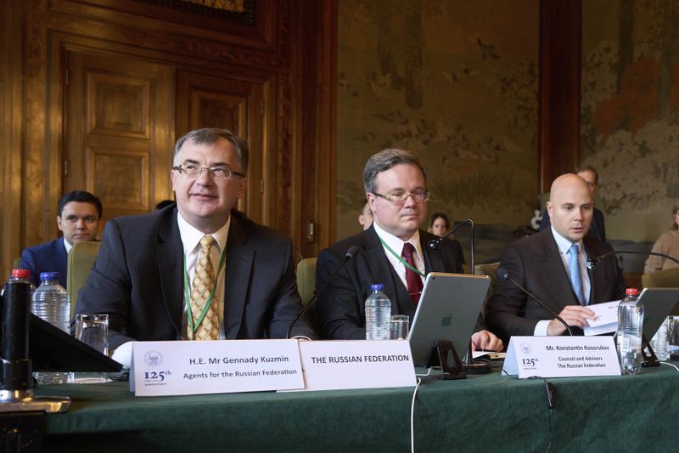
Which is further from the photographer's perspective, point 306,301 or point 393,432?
point 306,301

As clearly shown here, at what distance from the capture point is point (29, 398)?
4.53 feet

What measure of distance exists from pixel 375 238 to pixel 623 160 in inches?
233

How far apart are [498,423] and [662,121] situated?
6.81 metres

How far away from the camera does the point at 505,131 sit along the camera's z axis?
8.79 m

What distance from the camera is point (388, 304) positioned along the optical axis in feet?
9.43

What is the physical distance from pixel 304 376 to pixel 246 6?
19.0 feet

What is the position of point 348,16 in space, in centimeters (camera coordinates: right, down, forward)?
(9, -205, 764)

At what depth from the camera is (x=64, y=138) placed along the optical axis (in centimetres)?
613

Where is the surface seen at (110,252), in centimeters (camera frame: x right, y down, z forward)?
(-74, 8, 252)

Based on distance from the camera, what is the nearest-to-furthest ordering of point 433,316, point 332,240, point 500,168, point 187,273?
point 433,316
point 187,273
point 332,240
point 500,168

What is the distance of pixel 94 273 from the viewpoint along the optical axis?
2.52 metres

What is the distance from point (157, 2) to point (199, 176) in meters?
4.36

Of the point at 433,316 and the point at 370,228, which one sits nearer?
the point at 433,316

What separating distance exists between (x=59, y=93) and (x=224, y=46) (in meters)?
1.52

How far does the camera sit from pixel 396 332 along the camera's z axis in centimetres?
234

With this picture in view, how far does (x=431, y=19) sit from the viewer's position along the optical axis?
327 inches

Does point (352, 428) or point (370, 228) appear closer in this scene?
point (352, 428)

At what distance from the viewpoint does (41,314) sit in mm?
2396

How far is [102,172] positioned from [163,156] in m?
0.53

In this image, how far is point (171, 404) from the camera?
58.4 inches

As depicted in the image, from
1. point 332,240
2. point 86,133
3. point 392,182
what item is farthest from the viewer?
point 332,240

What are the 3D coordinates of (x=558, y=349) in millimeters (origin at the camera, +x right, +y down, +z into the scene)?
(592, 333, 2117)
